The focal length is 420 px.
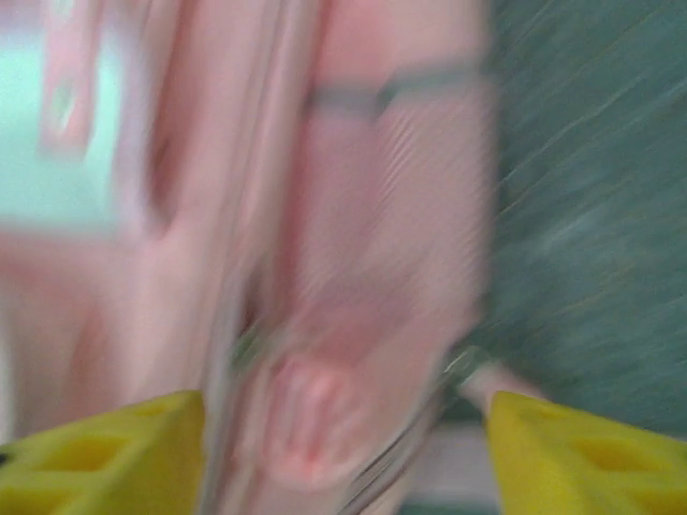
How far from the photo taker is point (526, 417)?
7.6 cm

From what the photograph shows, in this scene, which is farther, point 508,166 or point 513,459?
point 508,166

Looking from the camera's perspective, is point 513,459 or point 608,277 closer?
point 513,459

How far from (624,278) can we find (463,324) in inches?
2.40

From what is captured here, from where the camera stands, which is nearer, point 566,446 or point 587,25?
point 566,446

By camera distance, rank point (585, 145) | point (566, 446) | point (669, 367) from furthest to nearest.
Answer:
1. point (585, 145)
2. point (669, 367)
3. point (566, 446)

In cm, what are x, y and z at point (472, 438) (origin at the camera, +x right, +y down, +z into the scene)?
(4.8, 7.1, 16.1)

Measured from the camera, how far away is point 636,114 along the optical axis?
162mm

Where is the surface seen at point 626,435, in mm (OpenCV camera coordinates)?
(45, 29, 68)

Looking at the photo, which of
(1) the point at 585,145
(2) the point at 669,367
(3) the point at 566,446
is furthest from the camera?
(1) the point at 585,145

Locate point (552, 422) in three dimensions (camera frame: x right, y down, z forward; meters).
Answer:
(0.036, 0.030, 0.073)

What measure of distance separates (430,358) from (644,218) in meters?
0.10

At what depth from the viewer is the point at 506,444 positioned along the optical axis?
8.1 cm

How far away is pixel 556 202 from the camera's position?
167mm

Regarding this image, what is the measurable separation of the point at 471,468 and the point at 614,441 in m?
0.11

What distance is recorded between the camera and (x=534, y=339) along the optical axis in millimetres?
160

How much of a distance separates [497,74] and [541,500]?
6.76 inches

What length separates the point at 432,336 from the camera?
17.5 centimetres

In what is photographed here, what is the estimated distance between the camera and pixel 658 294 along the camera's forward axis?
0.487 ft

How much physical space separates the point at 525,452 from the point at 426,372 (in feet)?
0.33

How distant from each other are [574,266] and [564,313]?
0.73 inches

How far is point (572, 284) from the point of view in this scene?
0.16 meters

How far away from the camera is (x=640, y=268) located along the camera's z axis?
0.15m
